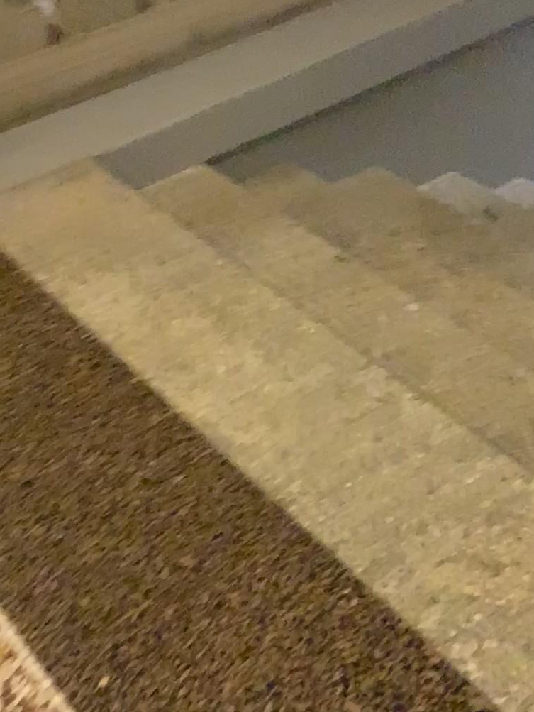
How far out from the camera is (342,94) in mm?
3356

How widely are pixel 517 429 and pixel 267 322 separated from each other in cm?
53

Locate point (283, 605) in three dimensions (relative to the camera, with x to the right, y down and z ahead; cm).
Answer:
(2, 38, 170)

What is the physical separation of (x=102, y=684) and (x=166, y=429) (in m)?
0.55

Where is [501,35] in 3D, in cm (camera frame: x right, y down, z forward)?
(77, -105, 370)

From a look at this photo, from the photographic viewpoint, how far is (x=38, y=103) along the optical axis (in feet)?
9.95

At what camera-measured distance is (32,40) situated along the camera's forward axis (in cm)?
310

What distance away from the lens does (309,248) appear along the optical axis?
278 centimetres

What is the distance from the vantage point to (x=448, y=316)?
8.44 feet

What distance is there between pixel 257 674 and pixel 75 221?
138 centimetres

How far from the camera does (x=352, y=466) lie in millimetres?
1917

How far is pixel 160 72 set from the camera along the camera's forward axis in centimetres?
323

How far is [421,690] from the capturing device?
1546 mm

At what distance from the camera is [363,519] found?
5.96 feet

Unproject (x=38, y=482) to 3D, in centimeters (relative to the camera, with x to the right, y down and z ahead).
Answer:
(-40, 22, 197)
